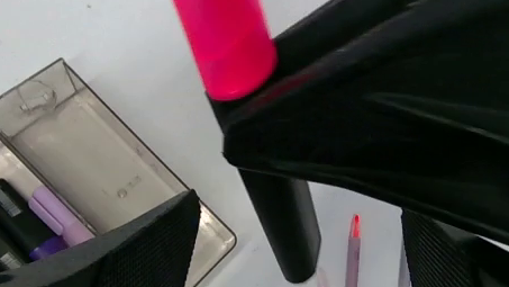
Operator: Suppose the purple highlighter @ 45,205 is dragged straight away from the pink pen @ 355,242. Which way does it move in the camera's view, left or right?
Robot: left
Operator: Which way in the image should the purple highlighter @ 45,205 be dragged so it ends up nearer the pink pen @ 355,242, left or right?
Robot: right
